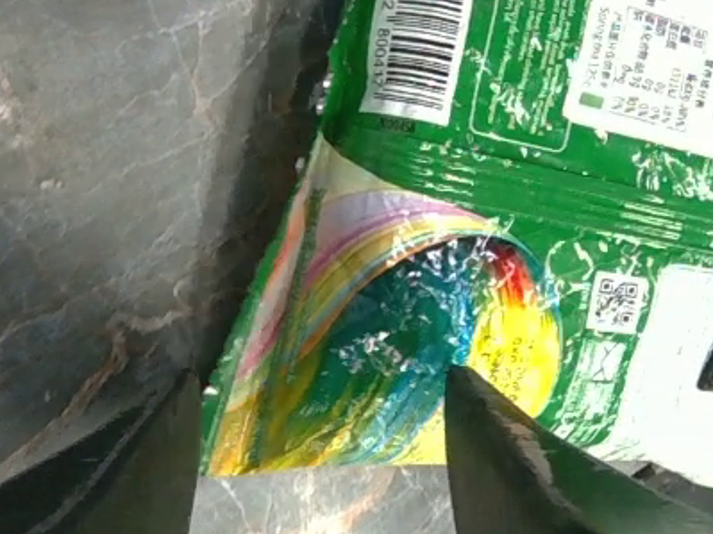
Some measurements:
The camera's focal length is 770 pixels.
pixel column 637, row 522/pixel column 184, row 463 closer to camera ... pixel column 637, row 522
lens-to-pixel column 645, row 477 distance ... 11.7 inches
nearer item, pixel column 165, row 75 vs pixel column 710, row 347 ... pixel column 165, row 75
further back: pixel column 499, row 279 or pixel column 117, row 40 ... pixel column 499, row 279
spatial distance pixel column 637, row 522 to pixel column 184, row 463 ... 2.9 inches
